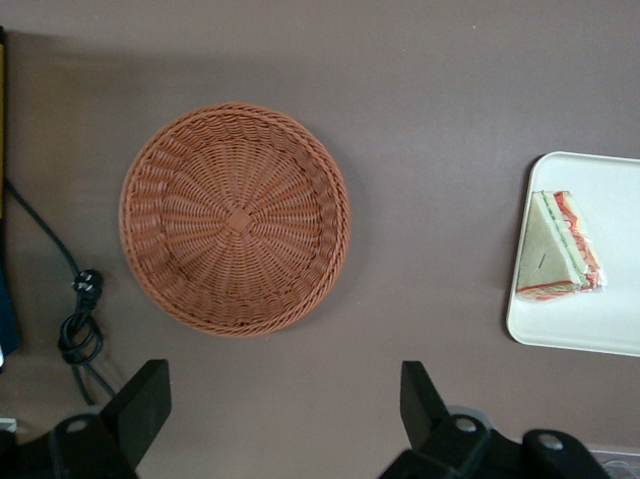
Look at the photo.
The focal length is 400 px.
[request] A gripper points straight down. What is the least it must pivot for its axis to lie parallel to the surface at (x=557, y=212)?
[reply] ~45 degrees
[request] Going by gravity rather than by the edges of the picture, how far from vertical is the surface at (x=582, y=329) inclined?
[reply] ~88 degrees
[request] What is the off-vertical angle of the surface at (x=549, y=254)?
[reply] ~4 degrees
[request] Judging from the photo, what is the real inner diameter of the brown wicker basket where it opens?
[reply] ~0.27 m
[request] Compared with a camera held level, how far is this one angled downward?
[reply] ~84 degrees
